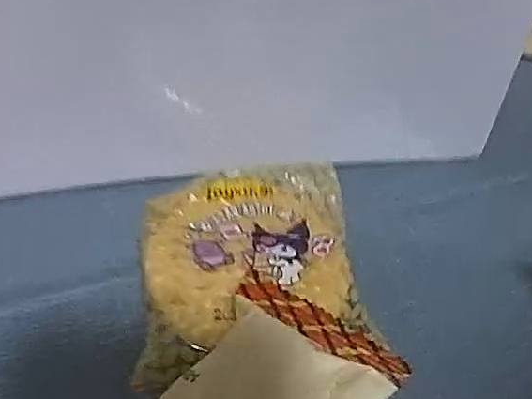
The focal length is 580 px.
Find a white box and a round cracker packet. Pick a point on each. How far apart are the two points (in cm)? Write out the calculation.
White box: at (36, 36), depth: about 17.3 cm
Round cracker packet: at (270, 222), depth: about 21.1 cm
Difference across the image: about 10.4 cm
Depth difference = 21.1 - 17.3 = 3.8 cm
Total distance = sqrt(difference across the image^2 + depth difference^2) = sqrt(10.4^2 + 3.8^2) = 11.1 cm
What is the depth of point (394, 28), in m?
0.215
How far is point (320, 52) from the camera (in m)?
0.215
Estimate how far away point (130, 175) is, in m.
0.236
